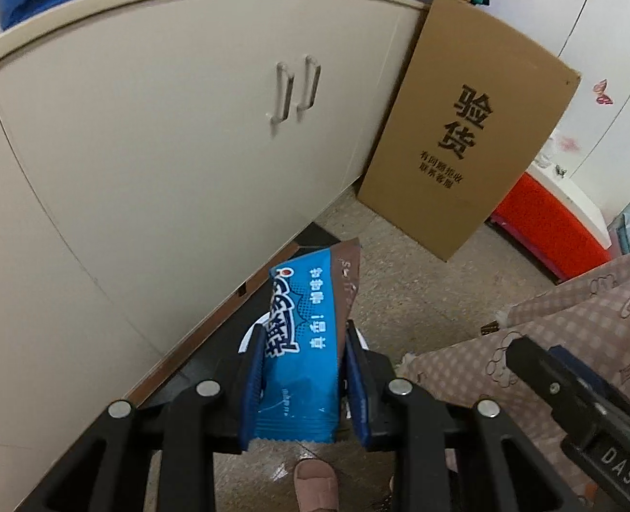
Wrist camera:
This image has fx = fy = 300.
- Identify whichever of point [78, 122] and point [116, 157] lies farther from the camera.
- point [116, 157]
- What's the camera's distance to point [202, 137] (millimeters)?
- approximately 330 millimetres
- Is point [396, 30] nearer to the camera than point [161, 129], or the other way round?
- point [161, 129]
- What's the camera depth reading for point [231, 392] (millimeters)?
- approximately 76 millimetres
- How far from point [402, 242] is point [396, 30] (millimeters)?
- approximately 721 millimetres
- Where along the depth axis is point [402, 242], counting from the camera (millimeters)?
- approximately 1057 millimetres
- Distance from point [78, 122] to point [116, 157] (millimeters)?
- approximately 63 millimetres
